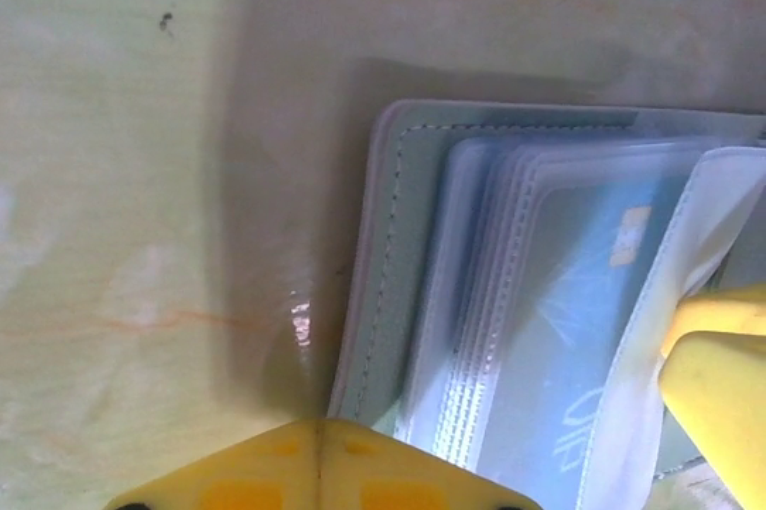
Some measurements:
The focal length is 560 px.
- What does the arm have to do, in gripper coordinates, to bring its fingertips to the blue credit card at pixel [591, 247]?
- 0.046 metres right, 0.025 metres up and 0.014 metres forward.
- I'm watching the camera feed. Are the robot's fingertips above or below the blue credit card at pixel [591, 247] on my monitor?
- Below.
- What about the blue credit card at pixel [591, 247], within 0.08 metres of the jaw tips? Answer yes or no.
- Yes.
